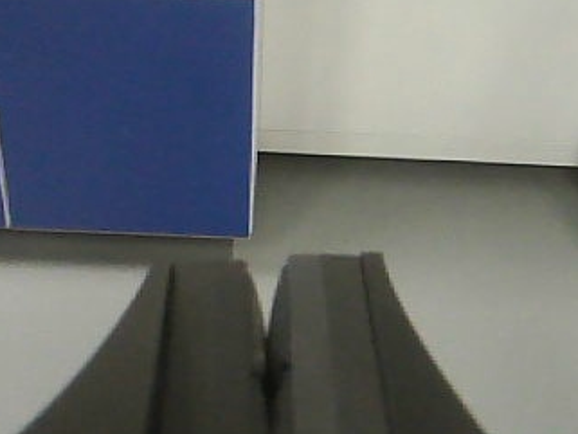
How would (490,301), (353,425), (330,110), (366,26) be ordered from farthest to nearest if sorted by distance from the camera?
(330,110) → (366,26) → (490,301) → (353,425)

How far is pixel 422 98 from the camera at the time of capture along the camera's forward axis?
5.468ft

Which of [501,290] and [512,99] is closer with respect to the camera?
[501,290]

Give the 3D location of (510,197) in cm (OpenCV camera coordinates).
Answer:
(41.5, -3.9, 169.3)

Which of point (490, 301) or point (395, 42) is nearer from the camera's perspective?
point (490, 301)

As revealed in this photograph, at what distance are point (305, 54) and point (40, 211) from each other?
554mm

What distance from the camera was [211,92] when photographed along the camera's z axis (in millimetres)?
1279

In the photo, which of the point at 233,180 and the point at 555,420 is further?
the point at 233,180

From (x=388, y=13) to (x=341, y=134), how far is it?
0.266 meters

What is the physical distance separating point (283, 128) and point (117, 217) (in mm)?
435

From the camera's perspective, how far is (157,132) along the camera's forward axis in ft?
4.329

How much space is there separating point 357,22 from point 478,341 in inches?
23.11

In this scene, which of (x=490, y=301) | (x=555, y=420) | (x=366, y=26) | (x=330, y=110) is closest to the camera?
(x=555, y=420)

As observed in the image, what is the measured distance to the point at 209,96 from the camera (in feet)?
4.209

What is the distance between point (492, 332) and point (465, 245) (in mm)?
205

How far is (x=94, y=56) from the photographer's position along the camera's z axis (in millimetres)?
1245

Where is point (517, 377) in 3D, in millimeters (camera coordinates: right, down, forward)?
(328, 227, 1338)

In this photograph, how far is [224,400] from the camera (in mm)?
92

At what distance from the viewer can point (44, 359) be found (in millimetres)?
1314

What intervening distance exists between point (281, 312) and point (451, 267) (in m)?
1.447

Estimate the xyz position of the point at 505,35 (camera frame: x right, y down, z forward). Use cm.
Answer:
(38.9, -32.6, 158.5)

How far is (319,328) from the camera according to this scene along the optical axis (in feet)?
0.327

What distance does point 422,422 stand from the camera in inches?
3.39
